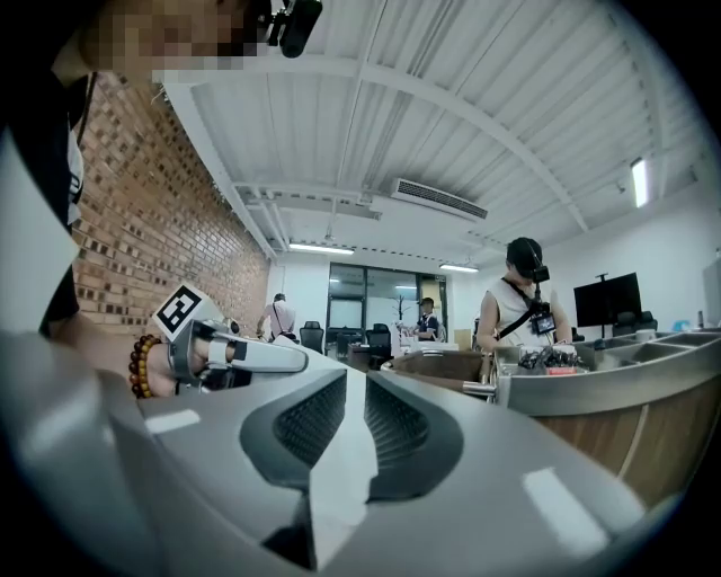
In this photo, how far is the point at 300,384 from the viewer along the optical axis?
79 mm

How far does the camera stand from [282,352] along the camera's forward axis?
0.17 m

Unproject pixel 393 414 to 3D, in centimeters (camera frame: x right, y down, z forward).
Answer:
(1.8, 7.1, 7.5)

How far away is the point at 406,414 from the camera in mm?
67

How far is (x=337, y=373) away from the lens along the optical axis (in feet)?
0.32

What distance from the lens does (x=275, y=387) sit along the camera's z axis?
0.07 m

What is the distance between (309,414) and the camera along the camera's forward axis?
0.07 meters

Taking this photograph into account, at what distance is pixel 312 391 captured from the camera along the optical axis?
76 millimetres

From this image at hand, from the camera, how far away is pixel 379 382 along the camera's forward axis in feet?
0.30

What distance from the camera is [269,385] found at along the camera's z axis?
0.07 metres
